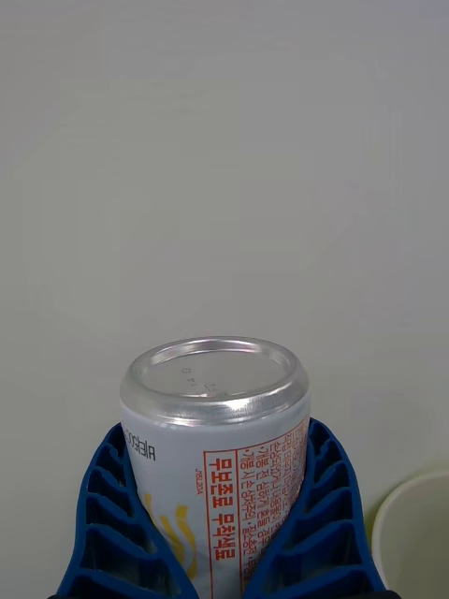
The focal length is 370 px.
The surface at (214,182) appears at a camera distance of 214 mm.
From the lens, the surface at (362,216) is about 261 mm away.
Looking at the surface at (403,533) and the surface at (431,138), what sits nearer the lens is the surface at (431,138).
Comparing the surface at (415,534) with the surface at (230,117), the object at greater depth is the surface at (415,534).
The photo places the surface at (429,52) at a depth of 261 mm.
